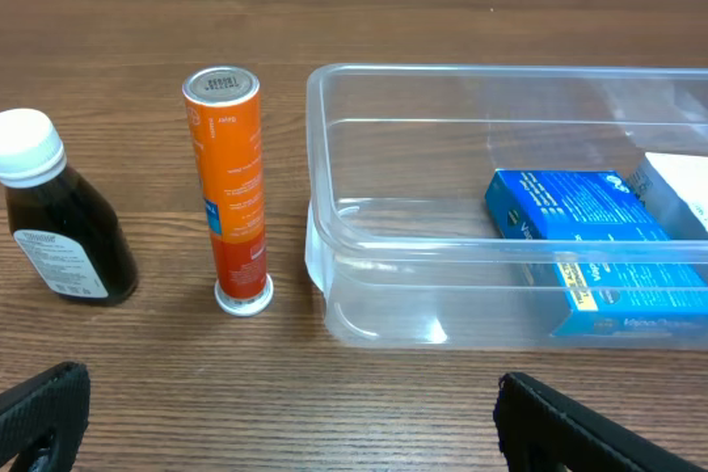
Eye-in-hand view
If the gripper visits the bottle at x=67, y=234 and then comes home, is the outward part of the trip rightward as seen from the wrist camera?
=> No.
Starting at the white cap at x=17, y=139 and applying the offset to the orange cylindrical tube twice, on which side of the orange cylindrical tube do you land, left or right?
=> Right.
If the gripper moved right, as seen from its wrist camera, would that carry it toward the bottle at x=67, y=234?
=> No.
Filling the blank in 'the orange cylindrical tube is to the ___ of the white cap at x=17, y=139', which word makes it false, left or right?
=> Left.
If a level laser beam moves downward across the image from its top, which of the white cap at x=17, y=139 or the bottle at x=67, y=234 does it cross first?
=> The white cap.
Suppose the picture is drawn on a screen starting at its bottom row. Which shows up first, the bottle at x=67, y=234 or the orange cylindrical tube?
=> The bottle.
